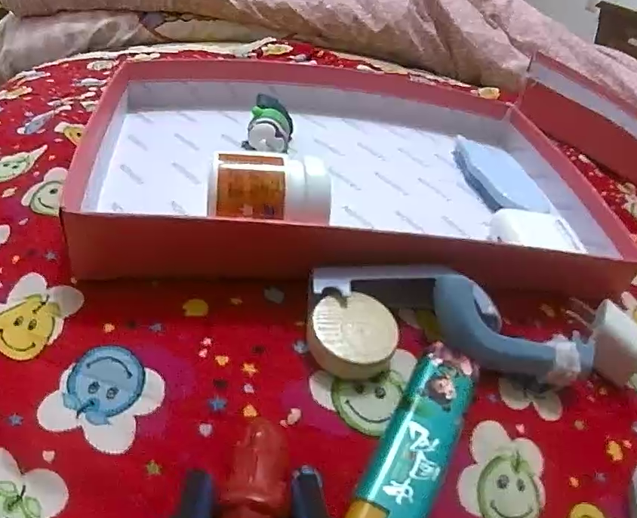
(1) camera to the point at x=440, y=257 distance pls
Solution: 175 mm
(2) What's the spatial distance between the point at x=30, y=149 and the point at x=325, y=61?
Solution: 370 mm
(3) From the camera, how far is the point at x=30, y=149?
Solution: 231 mm
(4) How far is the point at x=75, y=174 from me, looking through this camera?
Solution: 163 mm
